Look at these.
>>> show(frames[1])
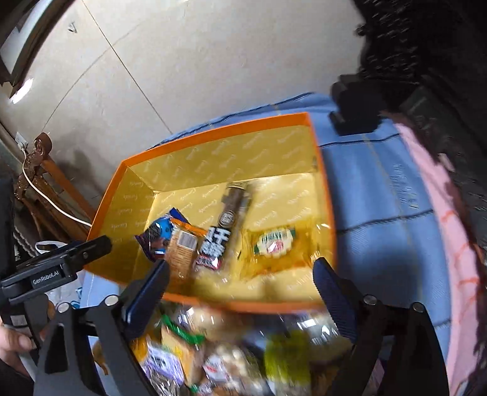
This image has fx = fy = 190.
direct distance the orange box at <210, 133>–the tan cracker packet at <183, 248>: 16.4 centimeters
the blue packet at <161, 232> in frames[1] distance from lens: 28.2 centimeters
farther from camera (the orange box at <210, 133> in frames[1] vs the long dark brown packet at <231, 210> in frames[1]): The long dark brown packet
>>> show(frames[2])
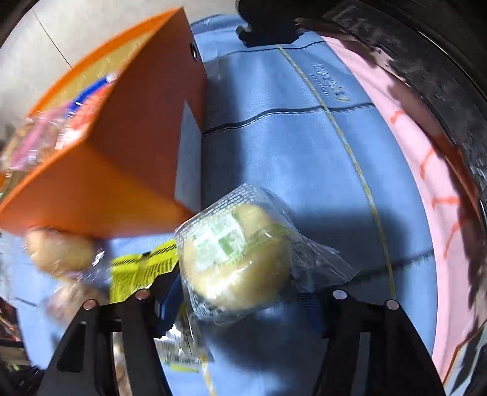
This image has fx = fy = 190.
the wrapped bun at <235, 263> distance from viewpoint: 8.0 centimeters
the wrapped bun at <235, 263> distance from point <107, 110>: 7.9 centimeters
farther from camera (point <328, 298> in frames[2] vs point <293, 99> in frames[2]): Point <293, 99> in frames[2]
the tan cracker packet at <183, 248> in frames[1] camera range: 25.9 centimeters
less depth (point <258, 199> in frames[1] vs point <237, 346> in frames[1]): Point <237, 346> in frames[1]
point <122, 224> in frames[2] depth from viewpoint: 11.5 centimeters
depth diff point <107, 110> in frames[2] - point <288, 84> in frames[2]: -14.3 centimeters
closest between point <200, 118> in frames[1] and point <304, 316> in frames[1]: Point <304, 316> in frames[1]
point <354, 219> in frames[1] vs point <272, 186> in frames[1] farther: Point <272, 186> in frames[1]
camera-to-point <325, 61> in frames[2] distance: 20.8 centimeters
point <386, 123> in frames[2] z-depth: 15.5 centimeters
